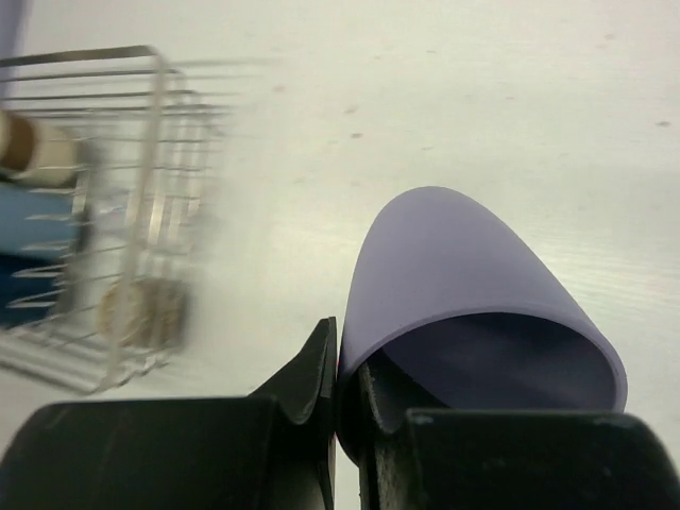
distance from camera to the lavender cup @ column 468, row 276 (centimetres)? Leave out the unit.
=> 11.2
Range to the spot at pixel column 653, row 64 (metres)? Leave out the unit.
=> 0.316
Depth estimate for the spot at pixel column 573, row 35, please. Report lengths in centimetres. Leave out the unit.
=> 33.8
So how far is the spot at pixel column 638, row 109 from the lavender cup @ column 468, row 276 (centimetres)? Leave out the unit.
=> 30.4
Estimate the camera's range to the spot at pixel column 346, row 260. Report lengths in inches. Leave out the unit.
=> 15.5
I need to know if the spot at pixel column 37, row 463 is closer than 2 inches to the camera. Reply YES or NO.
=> YES
